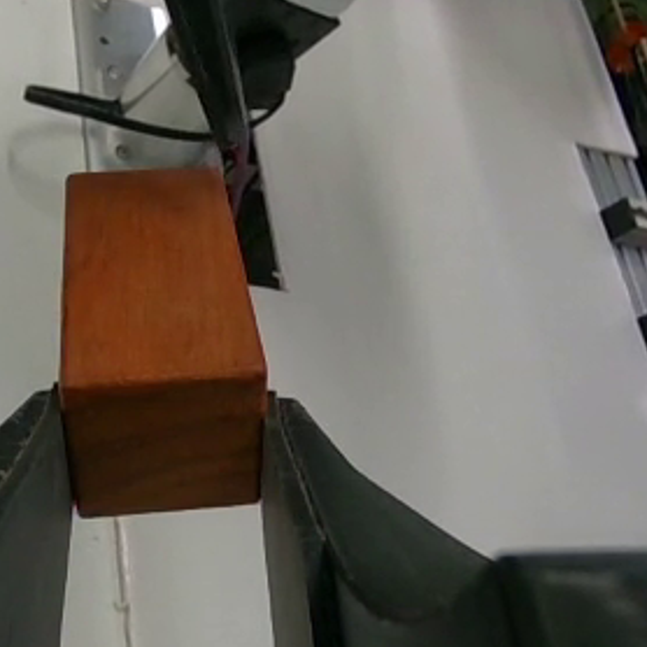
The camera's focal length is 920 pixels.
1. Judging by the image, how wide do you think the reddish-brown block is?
~1.2 inches
